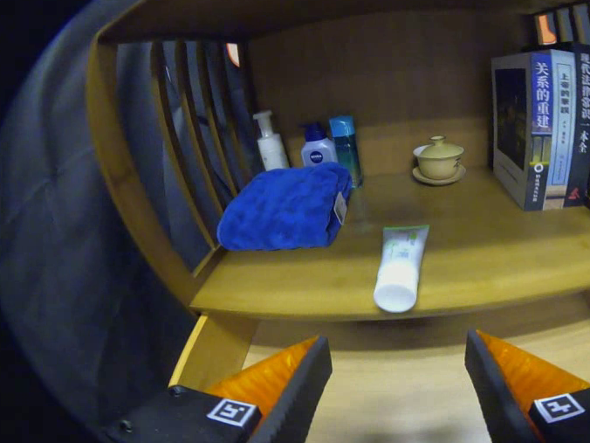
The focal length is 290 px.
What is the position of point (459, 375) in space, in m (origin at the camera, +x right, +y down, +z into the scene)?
(0.172, 0.209, 0.245)

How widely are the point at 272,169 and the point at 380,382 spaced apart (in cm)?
44.4

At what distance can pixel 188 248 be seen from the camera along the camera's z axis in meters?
0.437

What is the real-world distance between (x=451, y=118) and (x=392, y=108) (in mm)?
112

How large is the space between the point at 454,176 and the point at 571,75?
0.273 metres

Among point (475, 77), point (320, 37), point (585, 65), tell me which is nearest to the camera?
point (585, 65)

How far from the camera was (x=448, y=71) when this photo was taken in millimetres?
384

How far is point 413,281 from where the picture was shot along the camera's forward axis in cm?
22.0

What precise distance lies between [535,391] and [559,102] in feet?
1.155

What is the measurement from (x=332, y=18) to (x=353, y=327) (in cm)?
59.4

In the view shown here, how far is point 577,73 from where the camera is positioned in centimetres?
16.4

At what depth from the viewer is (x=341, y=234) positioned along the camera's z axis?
382 millimetres

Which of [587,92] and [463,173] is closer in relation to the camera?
[587,92]

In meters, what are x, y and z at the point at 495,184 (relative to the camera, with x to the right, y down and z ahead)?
(0.321, -0.074, 0.381)

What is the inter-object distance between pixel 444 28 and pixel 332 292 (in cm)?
51.5

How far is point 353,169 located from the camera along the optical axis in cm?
49.6

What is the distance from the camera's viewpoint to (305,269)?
0.336 meters

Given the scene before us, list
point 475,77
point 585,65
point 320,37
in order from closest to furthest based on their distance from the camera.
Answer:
point 585,65
point 475,77
point 320,37

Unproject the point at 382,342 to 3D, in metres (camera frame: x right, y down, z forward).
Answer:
(0.104, 0.184, 0.333)

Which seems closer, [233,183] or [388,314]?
[388,314]

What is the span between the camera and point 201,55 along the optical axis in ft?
1.146

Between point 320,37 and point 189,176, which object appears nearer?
point 189,176

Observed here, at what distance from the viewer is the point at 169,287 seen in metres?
0.319
